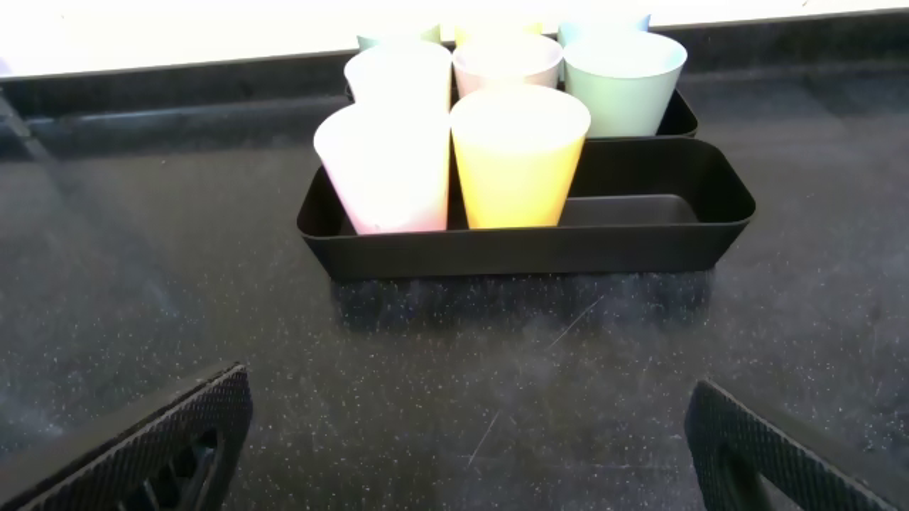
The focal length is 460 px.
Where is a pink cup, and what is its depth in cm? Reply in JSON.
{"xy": [381, 163], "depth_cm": 23.6}
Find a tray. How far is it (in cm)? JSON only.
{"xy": [646, 213], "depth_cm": 31.5}
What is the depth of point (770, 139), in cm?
37.0
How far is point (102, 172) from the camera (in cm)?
42.4
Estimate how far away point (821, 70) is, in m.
0.44
